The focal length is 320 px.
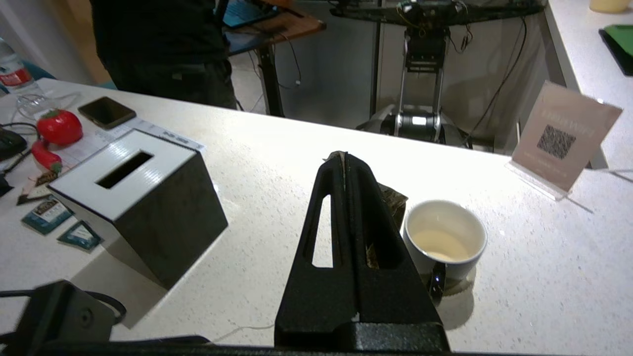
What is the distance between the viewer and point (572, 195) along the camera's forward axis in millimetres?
490

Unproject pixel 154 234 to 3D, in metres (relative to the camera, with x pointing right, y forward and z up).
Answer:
(-0.196, 0.390, -0.063)

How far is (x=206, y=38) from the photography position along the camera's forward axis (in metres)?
0.885

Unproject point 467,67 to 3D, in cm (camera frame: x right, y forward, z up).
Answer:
(76.0, 154.0, 57.3)

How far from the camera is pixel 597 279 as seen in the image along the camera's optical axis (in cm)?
39.4

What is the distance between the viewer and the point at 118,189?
375 mm

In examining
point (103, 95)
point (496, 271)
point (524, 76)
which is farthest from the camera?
point (524, 76)

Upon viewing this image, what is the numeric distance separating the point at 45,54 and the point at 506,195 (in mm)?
2715

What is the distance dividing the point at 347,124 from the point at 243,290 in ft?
5.372

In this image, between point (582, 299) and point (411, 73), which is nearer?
point (582, 299)

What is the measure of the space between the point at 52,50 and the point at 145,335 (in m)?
2.525

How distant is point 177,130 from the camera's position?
29.08 inches

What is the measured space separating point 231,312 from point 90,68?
2700mm

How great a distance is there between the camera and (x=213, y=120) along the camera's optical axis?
75.5 cm

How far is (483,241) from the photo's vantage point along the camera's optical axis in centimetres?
34.2

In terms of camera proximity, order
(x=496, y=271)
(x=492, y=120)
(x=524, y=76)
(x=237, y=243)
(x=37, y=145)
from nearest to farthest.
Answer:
(x=496, y=271) < (x=237, y=243) < (x=37, y=145) < (x=524, y=76) < (x=492, y=120)

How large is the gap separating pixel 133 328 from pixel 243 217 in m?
0.210

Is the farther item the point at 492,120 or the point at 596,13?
the point at 492,120

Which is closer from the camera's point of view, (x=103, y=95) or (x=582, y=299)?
(x=582, y=299)

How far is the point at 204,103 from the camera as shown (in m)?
0.960

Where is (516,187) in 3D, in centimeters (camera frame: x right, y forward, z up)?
(33.5, 51.4, -0.6)

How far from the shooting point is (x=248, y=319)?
0.406 m

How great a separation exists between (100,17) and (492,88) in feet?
5.392
